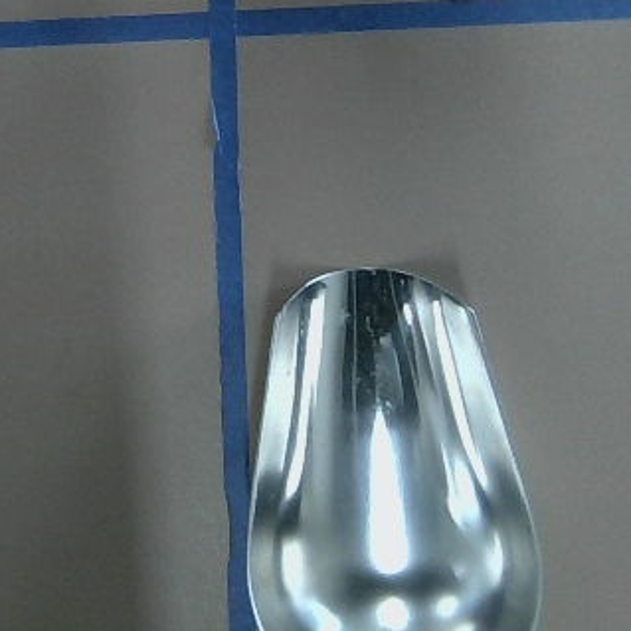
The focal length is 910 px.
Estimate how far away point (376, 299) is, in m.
0.335
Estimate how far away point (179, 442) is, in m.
0.350
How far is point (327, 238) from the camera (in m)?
0.344
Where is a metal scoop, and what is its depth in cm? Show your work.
Pixel: (394, 544)
Opposite edges: (256, 466), (515, 466)
Span in the image = 515 − 256 = 259 px
Real span ≈ 9.2 cm
Depth = focal length × real span / span in the image = 910 × 9.2 / 259 = 32.3 cm
